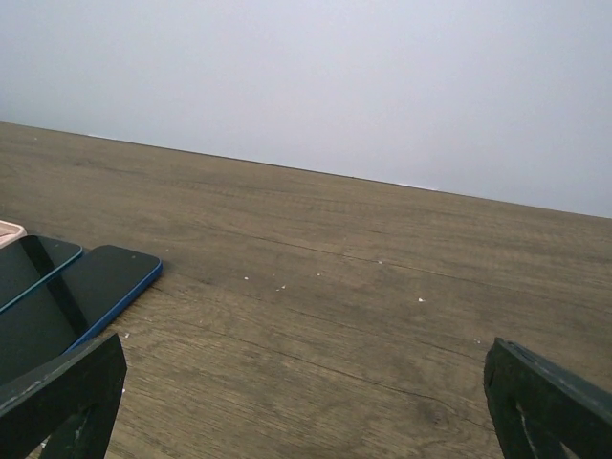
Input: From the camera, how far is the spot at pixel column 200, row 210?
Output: The spot at pixel column 200, row 210 sits about 405 millimetres away.
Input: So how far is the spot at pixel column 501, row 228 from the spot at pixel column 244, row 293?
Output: Approximately 275 millimetres.
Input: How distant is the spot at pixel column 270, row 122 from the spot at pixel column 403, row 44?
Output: ~202 millimetres
